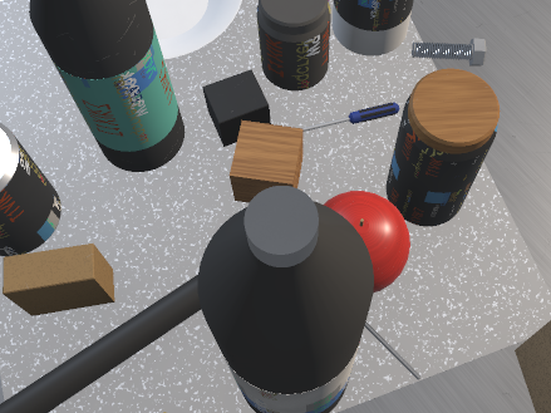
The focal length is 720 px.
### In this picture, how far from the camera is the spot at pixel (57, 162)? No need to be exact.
about 66 centimetres

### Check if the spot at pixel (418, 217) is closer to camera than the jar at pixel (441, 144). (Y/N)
N

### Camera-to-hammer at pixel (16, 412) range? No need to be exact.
about 55 centimetres

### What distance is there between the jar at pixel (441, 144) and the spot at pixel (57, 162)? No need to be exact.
about 35 centimetres

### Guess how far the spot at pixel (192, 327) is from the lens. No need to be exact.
about 60 centimetres

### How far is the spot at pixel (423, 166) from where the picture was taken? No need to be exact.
about 52 centimetres

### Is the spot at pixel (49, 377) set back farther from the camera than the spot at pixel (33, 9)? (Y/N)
Y

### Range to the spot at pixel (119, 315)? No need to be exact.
about 60 centimetres

